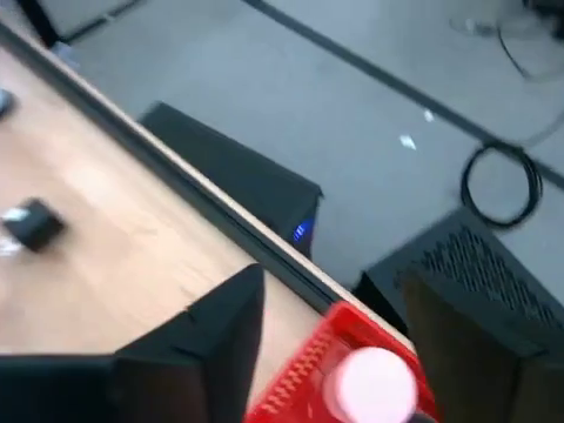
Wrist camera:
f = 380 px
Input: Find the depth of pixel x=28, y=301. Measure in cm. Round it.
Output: The camera is 34 cm from pixel x=28, y=301.
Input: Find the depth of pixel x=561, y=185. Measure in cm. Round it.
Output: The camera is 128 cm from pixel x=561, y=185.
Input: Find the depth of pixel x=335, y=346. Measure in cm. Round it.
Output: The camera is 31 cm from pixel x=335, y=346.
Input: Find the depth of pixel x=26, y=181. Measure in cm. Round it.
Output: The camera is 39 cm from pixel x=26, y=181.
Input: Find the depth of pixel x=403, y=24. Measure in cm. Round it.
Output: The camera is 167 cm from pixel x=403, y=24.
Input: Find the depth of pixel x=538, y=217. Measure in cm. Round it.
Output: The camera is 122 cm from pixel x=538, y=217.
